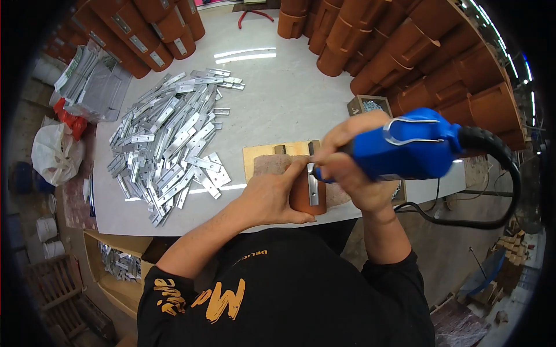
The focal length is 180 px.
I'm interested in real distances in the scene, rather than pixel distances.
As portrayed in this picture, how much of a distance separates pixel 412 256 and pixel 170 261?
443mm

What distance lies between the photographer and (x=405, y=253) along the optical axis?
0.242 m

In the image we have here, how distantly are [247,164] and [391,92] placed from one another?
1.410ft

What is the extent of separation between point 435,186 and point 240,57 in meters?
0.771

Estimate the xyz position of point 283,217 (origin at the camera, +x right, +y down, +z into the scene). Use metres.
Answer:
(0.006, 0.052, 0.292)

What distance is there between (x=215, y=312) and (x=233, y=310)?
0.023 m

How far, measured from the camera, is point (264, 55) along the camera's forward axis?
0.414 meters

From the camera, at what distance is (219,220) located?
0.277 m

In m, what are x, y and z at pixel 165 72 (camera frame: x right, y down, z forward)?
(-0.345, -0.347, 0.379)

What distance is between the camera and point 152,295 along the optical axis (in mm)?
192

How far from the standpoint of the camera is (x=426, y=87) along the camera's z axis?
0.235 metres

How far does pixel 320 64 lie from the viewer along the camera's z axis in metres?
0.408

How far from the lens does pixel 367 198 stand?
0.129 metres

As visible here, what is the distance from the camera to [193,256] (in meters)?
0.262

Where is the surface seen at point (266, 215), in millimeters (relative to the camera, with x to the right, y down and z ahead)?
(-20, 45, 277)

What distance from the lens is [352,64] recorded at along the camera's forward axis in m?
0.396
